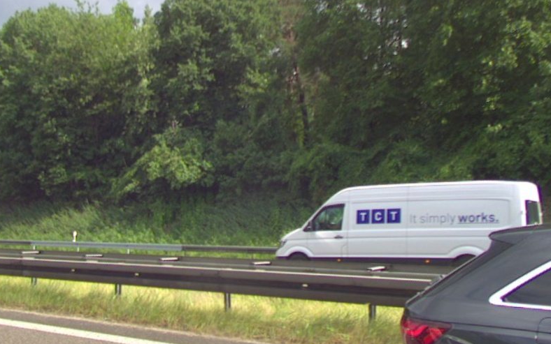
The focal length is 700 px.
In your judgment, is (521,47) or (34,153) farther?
(34,153)

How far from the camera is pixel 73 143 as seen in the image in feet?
162

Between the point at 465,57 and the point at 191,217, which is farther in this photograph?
the point at 191,217

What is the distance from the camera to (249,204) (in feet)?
132

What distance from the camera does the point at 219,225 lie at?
39577mm

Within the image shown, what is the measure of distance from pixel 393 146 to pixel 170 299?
1163 inches

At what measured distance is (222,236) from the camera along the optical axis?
38744 millimetres

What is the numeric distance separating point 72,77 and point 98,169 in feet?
22.1

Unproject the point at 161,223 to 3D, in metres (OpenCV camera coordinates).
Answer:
(-6.92, 3.05, 42.02)

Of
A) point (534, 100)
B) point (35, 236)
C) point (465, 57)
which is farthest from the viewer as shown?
point (35, 236)

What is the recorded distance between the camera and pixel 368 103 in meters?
39.5

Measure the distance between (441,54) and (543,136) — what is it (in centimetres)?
578

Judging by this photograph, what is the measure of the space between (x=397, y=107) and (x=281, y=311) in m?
30.6

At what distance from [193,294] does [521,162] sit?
90.4ft

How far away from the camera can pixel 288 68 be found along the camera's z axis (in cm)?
4915

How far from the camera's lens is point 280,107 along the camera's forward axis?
1712 inches

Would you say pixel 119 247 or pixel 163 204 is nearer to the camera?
pixel 119 247

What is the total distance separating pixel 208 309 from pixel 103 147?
142 feet

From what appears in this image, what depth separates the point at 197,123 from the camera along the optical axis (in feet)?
154

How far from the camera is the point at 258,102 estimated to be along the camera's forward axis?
42.3 meters

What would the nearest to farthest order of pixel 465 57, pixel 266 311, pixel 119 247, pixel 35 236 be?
pixel 266 311, pixel 465 57, pixel 119 247, pixel 35 236

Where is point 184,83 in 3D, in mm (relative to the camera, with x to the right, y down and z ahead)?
(-6070, -5755, 46295)

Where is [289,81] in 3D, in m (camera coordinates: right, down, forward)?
(0.85, -6.36, 51.98)
